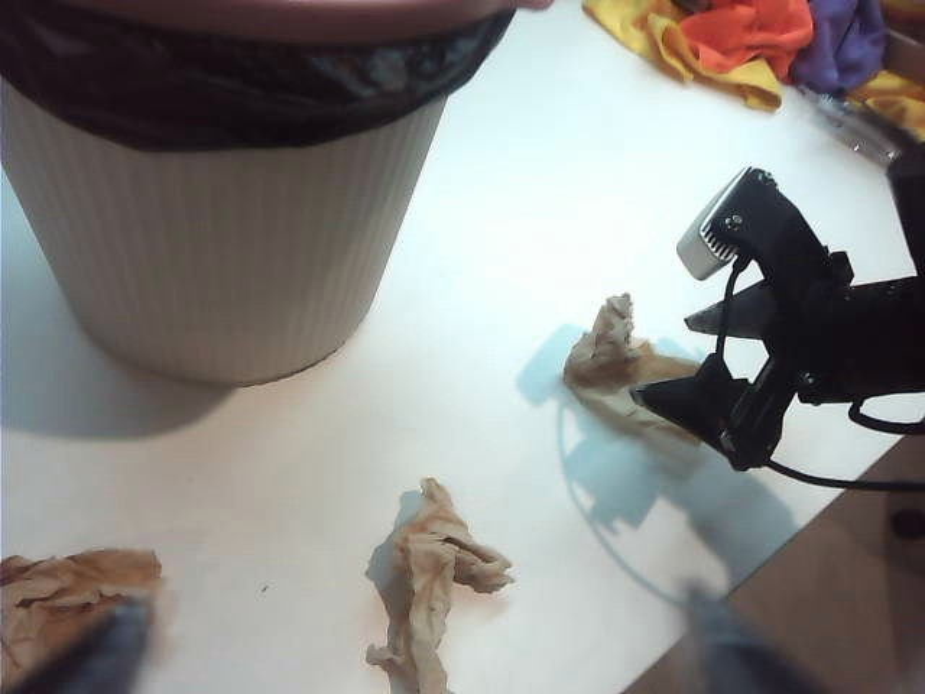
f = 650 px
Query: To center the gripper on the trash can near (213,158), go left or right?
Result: left
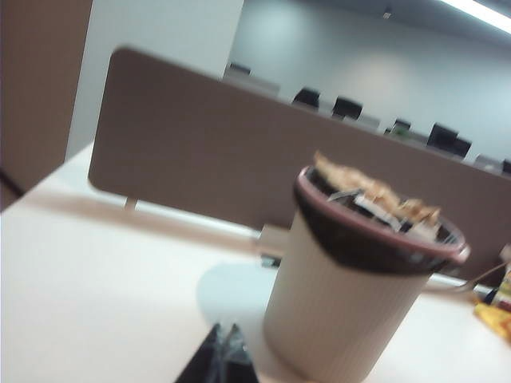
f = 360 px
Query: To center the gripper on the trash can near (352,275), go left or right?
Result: right
